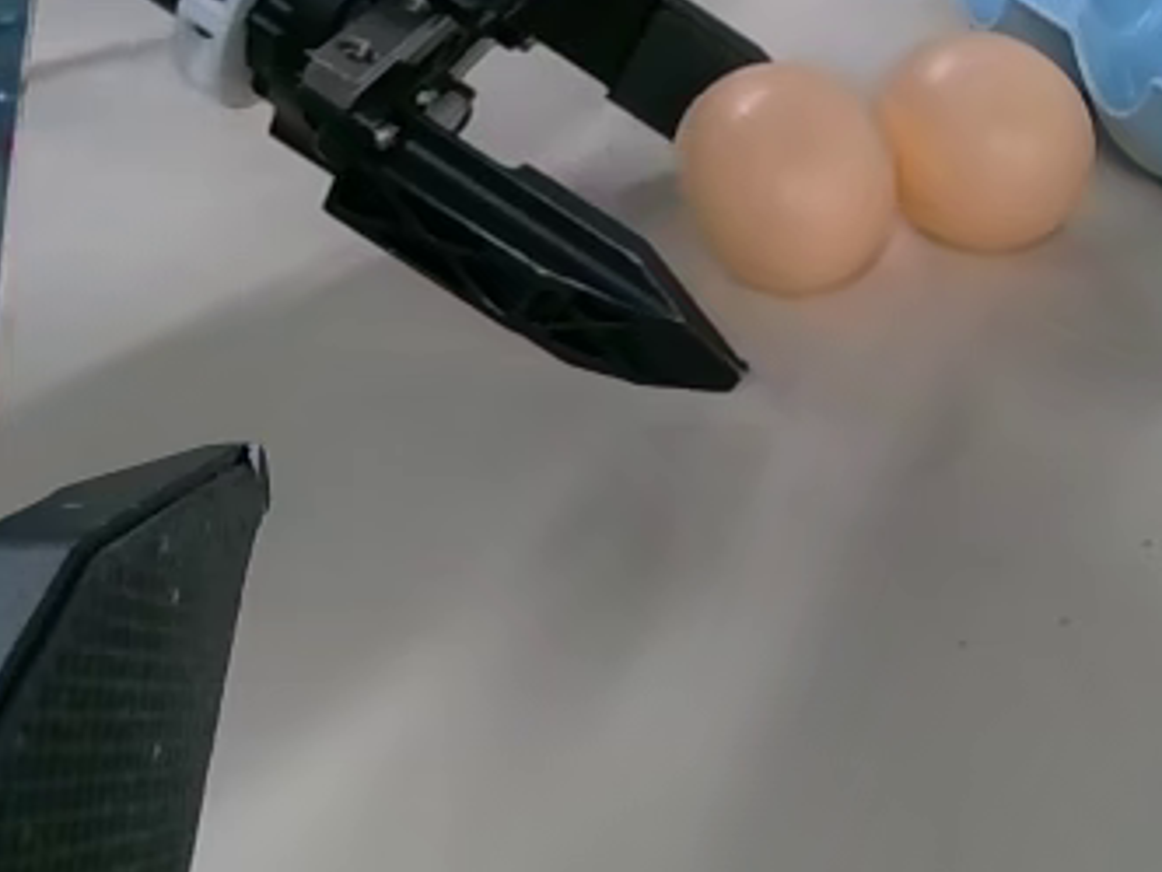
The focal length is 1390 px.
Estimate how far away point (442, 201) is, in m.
0.24
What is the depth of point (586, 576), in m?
0.22
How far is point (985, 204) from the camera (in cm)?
27.0
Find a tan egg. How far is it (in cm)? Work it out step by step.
Pixel: (981, 113)
Opposite edges: (965, 37), (1015, 245)
Apparent span = √((1015 - 965)² + (245 - 37)²) = 214 px
Real span ≈ 4.3 cm
Depth = focal length × real span / apparent span = 1390 × 4.3 / 214 = 27.9 cm
